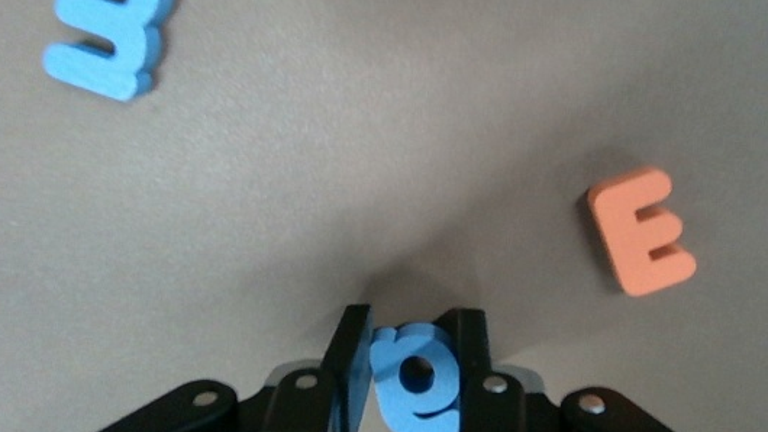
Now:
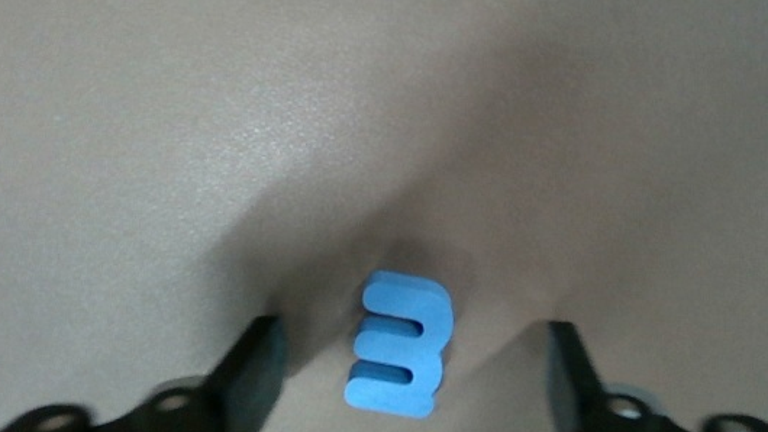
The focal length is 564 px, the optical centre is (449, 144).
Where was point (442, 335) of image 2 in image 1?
[148, 7]
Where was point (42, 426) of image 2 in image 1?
on the gripper
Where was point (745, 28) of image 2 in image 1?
out of view
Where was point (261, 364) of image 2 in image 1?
on the gripper
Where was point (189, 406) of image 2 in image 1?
on the gripper
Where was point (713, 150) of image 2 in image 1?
out of view
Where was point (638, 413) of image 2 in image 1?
on the gripper
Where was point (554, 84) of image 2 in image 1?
out of view
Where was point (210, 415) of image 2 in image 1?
on the gripper
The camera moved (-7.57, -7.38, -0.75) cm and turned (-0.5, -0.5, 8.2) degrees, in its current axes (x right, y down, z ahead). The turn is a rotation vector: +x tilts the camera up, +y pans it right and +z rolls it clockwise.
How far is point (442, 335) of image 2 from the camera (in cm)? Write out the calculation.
Match in image 1: (148, 7)
Lens distortion: small
Without the rotation = (148, 7) rotated by (0.5, 0.5, -8.2) degrees = (137, 46)
Shift in x = 137 - 442 = -305 px
Pixels from centre = 137 - 449 = -312 px
Depth = (focal length * move right - pixels from centre * move ahead) / shift = (564 * (-7.57) - (-312) * (-0.75)) / (-305) = (-4269.48 - 234) / (-305) = -4503.48 / (-305) = 14.8 cm
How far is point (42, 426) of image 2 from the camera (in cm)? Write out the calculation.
Match in image 1: it moves with the camera, so can't triangulate
Depth ~ 9.9 cm
